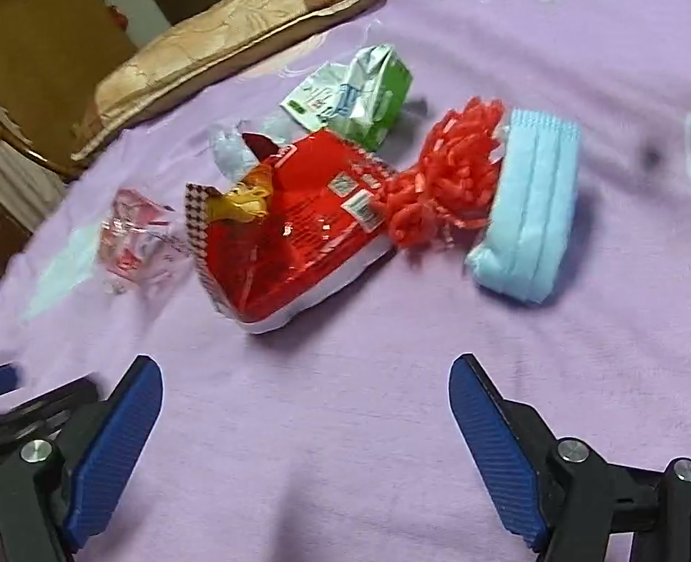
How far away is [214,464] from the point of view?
173 millimetres

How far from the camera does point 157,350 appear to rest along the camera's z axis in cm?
24.2

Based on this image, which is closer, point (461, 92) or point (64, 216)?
point (461, 92)

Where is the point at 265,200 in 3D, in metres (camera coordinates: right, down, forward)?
(-0.035, -0.036, 0.192)

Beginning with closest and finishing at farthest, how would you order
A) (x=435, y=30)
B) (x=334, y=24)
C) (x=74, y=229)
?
(x=435, y=30)
(x=74, y=229)
(x=334, y=24)

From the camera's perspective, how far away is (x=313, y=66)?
1.505 feet

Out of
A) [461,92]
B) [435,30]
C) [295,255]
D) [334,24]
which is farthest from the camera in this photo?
[334,24]

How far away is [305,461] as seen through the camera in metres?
0.158

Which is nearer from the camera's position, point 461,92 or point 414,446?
point 414,446

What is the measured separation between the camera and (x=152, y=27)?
84.38 inches

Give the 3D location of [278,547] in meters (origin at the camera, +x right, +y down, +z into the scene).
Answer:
(-0.022, 0.096, 0.136)

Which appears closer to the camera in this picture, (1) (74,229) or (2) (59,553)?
(2) (59,553)

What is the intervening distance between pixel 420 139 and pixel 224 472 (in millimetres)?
217

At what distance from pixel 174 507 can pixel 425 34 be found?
0.428m

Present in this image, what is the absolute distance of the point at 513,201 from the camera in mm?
154

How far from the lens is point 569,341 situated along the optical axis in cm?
14.3

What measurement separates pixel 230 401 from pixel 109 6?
282.0cm

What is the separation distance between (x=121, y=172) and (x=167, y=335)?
15.52 inches

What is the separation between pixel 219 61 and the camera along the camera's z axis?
1.920 feet

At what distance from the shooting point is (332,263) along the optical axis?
0.194 m

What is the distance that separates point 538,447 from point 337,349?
118mm

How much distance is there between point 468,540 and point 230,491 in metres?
0.095

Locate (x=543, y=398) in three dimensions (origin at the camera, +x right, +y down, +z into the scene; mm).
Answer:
(66, 40, 134)
